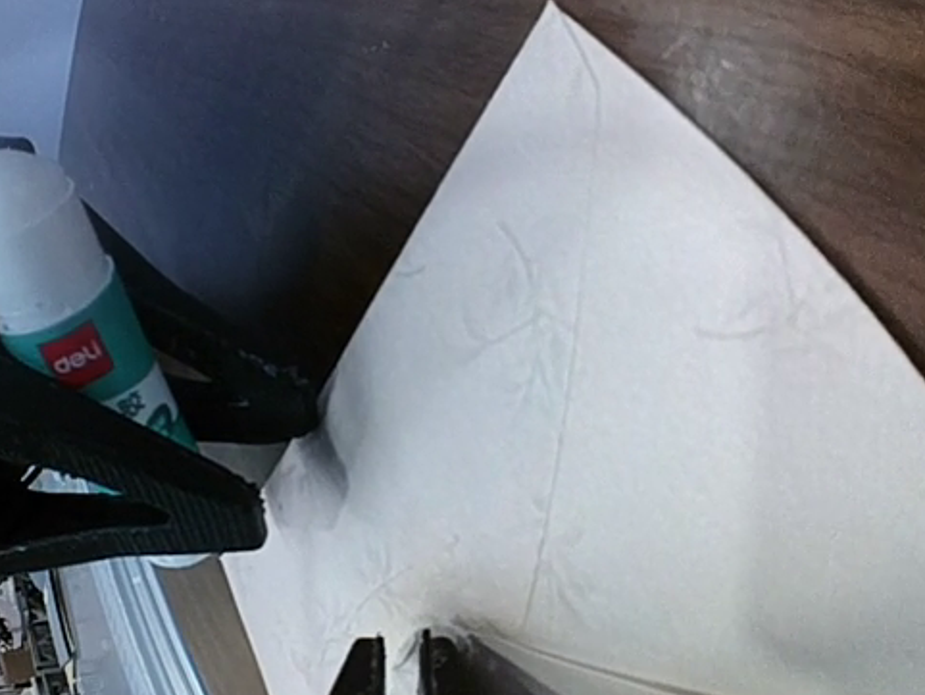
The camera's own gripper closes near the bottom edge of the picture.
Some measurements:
The white glue stick located at (47,280) lies ahead of the gripper tips, along the gripper axis, by 19 mm.
The alignment correction needed for the white glue stick located at (47,280) in the tool frame is 52 mm to the left and 57 mm up.
